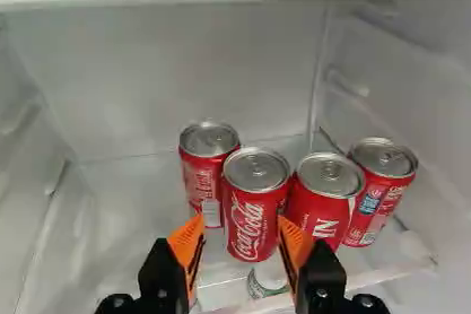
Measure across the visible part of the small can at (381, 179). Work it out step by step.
Real size ≈ 9.0 cm
Opposite edges: (378, 232), (384, 137)
Size in pixels = √((384 - 378)² + (232 - 137)²) = 95 px
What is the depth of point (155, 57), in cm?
33.1
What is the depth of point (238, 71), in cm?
36.8
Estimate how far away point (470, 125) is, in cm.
21.2
